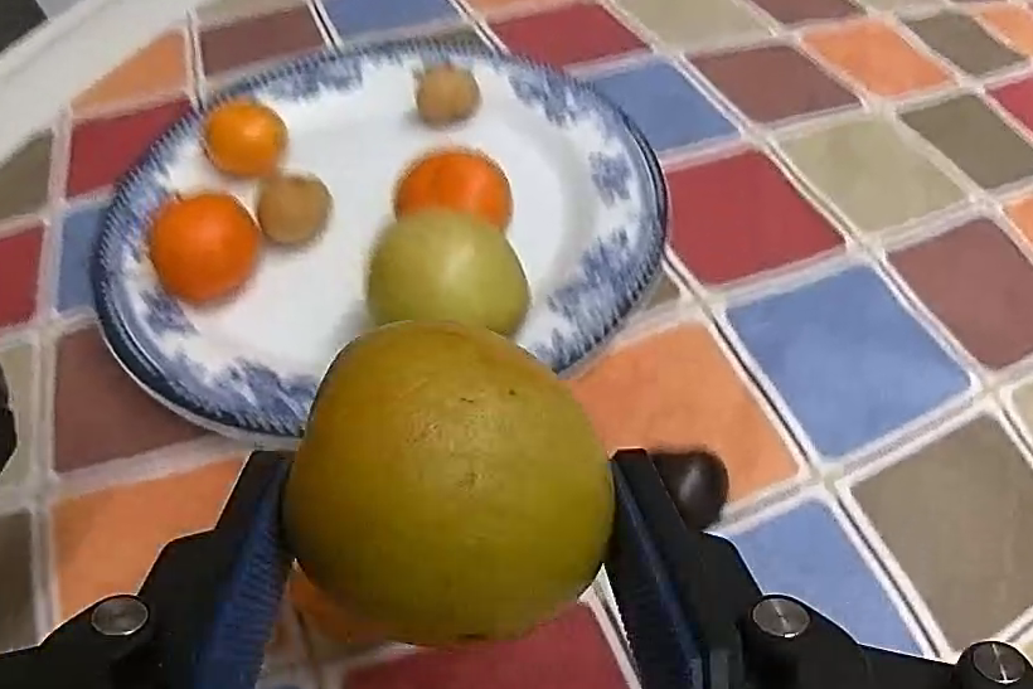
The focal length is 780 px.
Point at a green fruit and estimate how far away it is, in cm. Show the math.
Position in the image: (439, 265)
Edge pixels: (369, 263), (525, 276)
Span in pixels = √((525 − 369)² + (276 − 263)²) = 157 px
Actual span ≈ 4.4 cm
Distance = focal length × actual span ÷ span in pixels = 780 × 4.4 ÷ 157 = 21.9 cm
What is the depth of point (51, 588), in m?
0.195
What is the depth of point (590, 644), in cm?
17.8
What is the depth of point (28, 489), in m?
0.220
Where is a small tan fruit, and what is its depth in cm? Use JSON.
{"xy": [292, 208], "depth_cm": 27.3}
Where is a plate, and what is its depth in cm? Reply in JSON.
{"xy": [243, 362], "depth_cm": 24.1}
